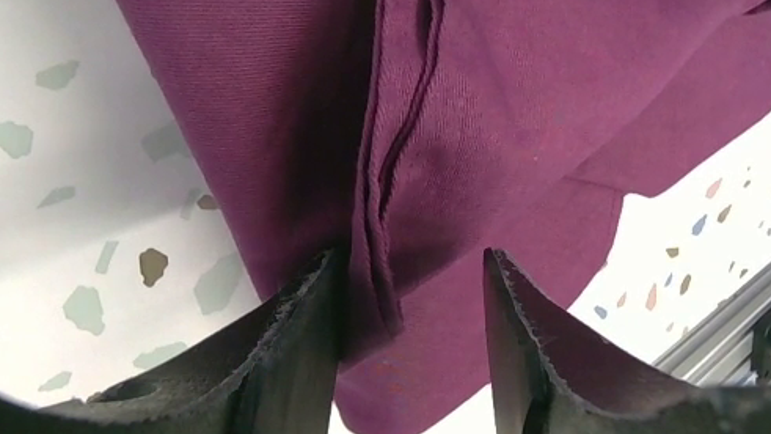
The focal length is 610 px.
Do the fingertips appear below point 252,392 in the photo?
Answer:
no
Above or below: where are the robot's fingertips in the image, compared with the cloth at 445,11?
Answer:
below
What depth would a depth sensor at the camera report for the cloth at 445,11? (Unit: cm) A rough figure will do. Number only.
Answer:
15
